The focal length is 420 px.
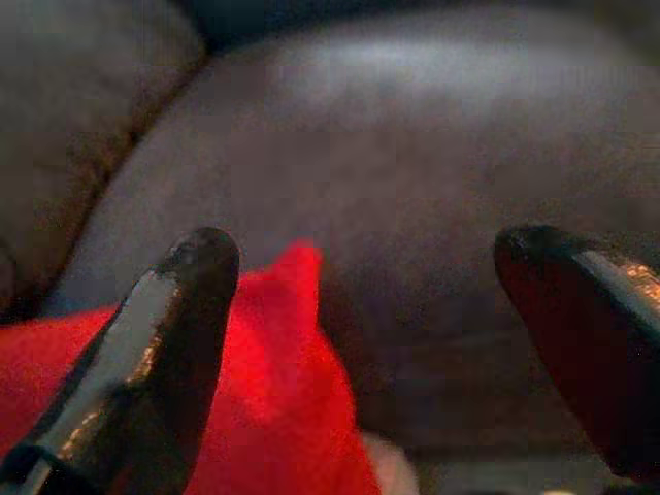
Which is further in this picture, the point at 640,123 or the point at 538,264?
the point at 640,123

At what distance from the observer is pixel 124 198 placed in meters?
0.317

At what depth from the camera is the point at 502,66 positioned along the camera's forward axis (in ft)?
1.099

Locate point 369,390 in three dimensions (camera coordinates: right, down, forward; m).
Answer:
(0.027, 0.098, 0.268)

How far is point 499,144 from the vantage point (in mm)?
274

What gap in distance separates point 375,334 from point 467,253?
0.073m

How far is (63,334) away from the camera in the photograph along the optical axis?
19.6cm

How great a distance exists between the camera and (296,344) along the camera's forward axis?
196mm

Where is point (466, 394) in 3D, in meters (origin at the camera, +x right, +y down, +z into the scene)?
(0.091, 0.102, 0.271)

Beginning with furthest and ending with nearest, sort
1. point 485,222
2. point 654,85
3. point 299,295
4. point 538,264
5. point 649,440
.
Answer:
point 654,85 → point 485,222 → point 299,295 → point 538,264 → point 649,440

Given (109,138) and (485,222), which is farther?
(109,138)

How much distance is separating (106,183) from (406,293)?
25.4 centimetres

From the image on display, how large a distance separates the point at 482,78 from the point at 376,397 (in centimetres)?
25.1

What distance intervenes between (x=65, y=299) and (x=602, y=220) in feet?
1.098

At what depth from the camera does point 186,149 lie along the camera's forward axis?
34.1 centimetres

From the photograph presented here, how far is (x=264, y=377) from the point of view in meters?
0.186

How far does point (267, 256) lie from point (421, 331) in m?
0.103

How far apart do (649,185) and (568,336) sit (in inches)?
9.02

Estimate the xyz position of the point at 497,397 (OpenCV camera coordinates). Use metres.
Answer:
(0.112, 0.104, 0.272)

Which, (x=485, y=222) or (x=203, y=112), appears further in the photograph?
(x=203, y=112)

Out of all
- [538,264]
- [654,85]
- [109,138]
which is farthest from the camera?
[109,138]

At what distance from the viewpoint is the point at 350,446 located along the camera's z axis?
0.209 metres

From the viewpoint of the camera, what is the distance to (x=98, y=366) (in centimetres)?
5.8
